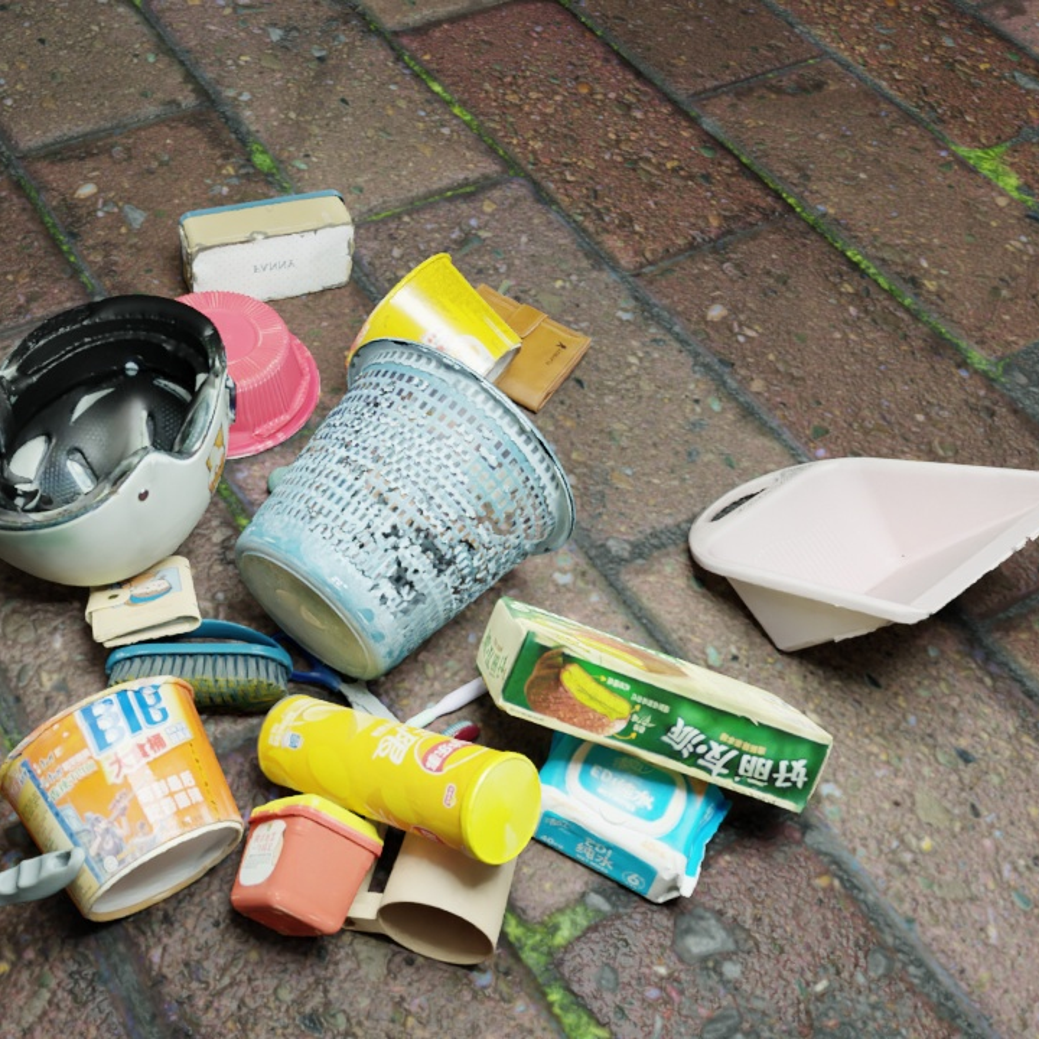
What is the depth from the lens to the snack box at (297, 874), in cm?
90.7
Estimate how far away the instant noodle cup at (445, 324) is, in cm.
120.6
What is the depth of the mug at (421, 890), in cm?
93.2
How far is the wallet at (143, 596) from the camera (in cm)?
105.1
